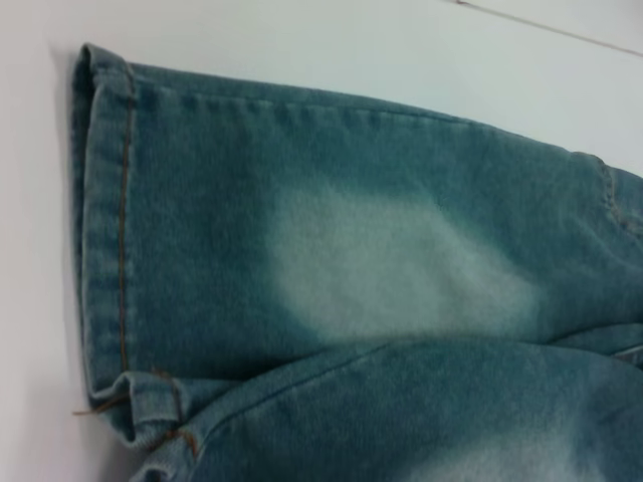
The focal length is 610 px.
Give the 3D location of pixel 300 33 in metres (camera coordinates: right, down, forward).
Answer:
(-0.008, -0.123, 0.360)

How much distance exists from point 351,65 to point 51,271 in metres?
0.226

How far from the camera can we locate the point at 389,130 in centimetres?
36.4

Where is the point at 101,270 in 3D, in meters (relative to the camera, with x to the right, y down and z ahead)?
(-0.079, 0.010, 0.230)

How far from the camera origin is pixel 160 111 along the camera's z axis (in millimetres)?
274

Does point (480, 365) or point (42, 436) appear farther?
point (480, 365)

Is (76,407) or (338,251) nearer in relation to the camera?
(76,407)

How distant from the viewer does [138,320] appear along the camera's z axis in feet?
0.747

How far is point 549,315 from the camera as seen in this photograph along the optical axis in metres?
0.367

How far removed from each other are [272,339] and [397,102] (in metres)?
0.199

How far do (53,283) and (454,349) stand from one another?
7.00 inches

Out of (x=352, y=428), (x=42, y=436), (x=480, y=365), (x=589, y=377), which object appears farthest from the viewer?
(x=589, y=377)

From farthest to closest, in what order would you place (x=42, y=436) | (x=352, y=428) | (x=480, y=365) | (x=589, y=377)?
(x=589, y=377) > (x=480, y=365) > (x=352, y=428) > (x=42, y=436)

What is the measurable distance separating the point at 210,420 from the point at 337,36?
262mm

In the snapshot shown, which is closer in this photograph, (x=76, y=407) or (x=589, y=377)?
(x=76, y=407)

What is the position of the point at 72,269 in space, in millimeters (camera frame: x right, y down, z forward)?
(-89, 9, 228)

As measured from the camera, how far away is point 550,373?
1.033ft

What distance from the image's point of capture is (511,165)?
0.413 metres

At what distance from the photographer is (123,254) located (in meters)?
0.237

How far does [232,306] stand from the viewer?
250mm

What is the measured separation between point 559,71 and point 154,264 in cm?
44.0

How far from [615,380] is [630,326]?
2.40 inches

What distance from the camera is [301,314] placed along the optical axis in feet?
0.908
